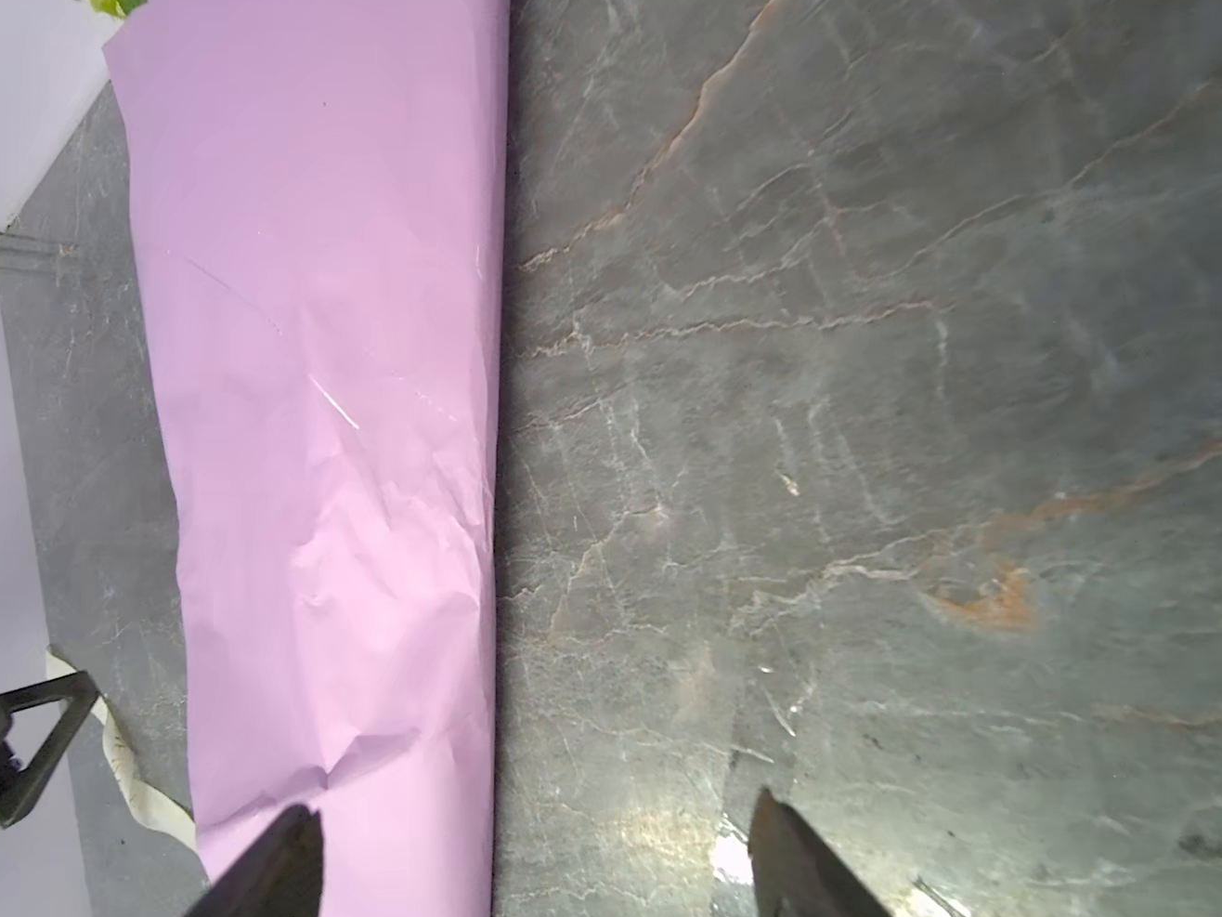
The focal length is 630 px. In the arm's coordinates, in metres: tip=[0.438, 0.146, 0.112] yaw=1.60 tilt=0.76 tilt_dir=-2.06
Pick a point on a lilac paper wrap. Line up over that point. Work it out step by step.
Lilac paper wrap: pixel (305, 67)
Spot straight below the gripper: (759, 646)
Offset right in the picture: about -0.125 m
Offset up in the picture: about 0.157 m
Picture right, in the arm's axes = (cos(yaw), sin(yaw)) = (cos(1.60), sin(1.60)) = (-0.029, 1.000)
Picture up, in the arm's axes = (-sin(yaw), cos(yaw)) = (-1.000, -0.029)
Move = offset right * picture right + offset up * picture up = -0.125 * (-0.029, 1.000) + 0.157 * (-1.000, -0.029) = (-0.153, -0.130) m
New position = tip + move = (0.438, 0.146) + (-0.153, -0.130) = (0.285, 0.016) m
Length of the move = sqrt((-0.153)^2 + (-0.130)^2) = 0.201 m
Lined up before moving (within 0.02 m)? 0.201 >= 0.02, so no
